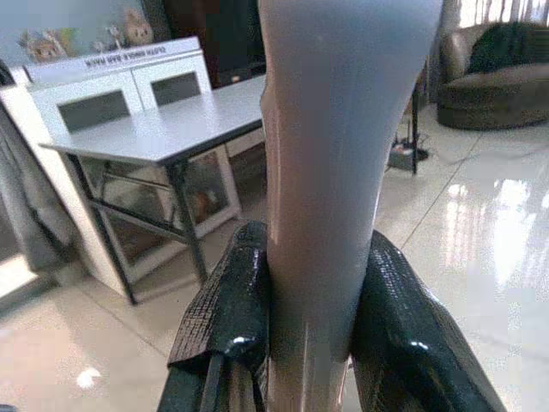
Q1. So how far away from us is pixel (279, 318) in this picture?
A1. 74 millimetres.

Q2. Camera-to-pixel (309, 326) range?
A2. 70 millimetres.

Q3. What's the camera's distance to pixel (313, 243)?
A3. 61 millimetres.

